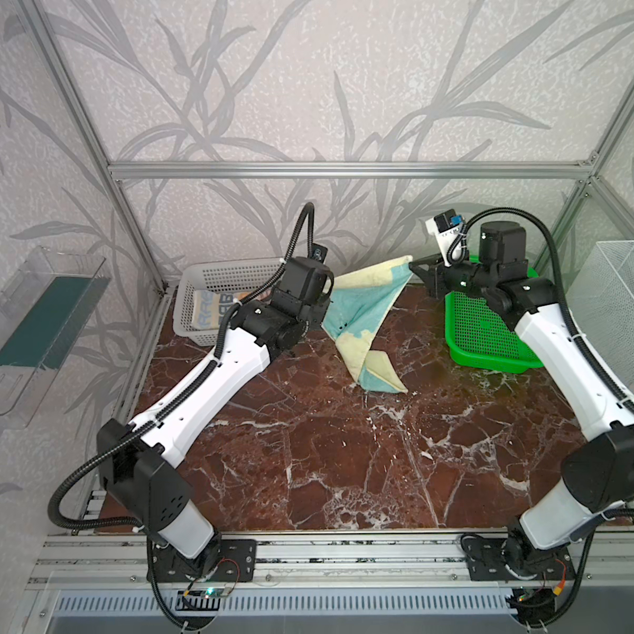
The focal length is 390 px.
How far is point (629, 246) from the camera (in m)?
0.821
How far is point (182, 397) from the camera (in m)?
0.463
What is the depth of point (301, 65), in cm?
81.4
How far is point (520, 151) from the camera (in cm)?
96.2
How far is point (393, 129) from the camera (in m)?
0.917
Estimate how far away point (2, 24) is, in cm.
68.5
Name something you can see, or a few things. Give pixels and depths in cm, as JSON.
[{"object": "aluminium base rail", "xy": [65, 562], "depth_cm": 76.5}]
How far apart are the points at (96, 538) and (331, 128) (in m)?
1.026
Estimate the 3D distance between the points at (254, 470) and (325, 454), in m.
0.163
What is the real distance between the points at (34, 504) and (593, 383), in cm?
97.8
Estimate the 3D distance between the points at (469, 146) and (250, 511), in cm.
97.9
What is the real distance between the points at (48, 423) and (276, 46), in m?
0.889
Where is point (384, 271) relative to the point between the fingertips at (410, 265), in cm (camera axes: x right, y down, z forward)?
-5.2, 1.3, 0.0
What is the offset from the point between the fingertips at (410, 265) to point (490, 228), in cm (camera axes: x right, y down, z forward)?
8.5, -3.2, -18.5
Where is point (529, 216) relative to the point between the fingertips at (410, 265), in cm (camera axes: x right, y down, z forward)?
16.1, -5.9, -15.4
